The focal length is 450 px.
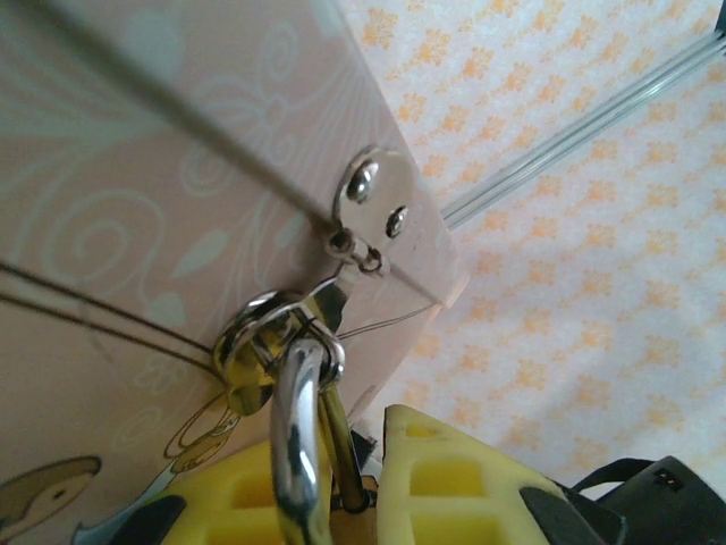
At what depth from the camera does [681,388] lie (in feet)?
2.134

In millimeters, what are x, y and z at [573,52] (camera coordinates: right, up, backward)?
(364, 372, -745)

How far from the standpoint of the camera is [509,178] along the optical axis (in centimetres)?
88.6

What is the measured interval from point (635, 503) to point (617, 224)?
2.316 feet

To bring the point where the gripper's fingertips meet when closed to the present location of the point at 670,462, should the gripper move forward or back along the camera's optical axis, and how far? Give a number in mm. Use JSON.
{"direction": "forward", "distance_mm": 113}

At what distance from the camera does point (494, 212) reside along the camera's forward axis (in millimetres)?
894

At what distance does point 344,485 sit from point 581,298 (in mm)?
781

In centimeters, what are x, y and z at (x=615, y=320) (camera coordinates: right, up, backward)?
(42.2, -7.7, -72.5)

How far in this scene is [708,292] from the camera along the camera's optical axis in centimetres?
69.0

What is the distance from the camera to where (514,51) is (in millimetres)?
695

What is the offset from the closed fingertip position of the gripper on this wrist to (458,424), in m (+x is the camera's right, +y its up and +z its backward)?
(0.170, -0.219, -0.656)

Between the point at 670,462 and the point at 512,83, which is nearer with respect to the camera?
the point at 670,462

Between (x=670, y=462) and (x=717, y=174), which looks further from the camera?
(x=717, y=174)

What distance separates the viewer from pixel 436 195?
2.862 feet

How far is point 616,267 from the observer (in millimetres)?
760

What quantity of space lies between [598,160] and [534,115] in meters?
0.162

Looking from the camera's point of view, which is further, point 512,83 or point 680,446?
point 512,83

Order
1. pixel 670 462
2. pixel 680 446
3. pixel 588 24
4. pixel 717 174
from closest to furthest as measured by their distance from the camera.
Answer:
pixel 670 462
pixel 680 446
pixel 588 24
pixel 717 174

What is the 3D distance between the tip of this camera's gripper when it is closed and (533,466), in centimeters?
69.8

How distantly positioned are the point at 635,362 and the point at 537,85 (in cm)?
48.5

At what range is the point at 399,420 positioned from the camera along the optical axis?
0.087 meters

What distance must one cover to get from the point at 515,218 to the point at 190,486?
88.3cm

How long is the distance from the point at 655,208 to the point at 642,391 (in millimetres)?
325

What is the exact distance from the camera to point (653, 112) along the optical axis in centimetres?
85.4

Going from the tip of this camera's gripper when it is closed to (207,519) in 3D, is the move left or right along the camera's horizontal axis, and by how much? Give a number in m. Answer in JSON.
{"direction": "left", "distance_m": 0.021}

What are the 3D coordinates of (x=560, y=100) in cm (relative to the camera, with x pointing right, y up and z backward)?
(37.4, 31.8, -81.3)

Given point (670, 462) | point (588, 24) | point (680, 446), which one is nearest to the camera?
point (670, 462)
